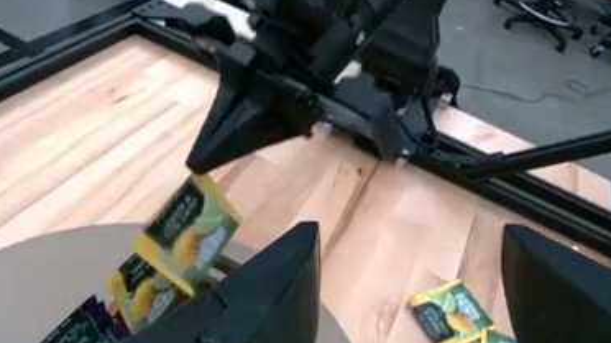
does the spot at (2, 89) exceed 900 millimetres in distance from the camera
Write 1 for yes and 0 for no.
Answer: 0
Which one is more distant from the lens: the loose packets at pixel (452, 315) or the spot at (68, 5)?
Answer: The spot at (68, 5).
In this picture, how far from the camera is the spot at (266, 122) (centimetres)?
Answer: 35 centimetres.
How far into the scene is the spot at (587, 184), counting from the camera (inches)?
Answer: 30 inches.
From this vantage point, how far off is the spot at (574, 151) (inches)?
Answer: 23 inches.
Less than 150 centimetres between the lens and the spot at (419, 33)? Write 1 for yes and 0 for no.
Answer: 1
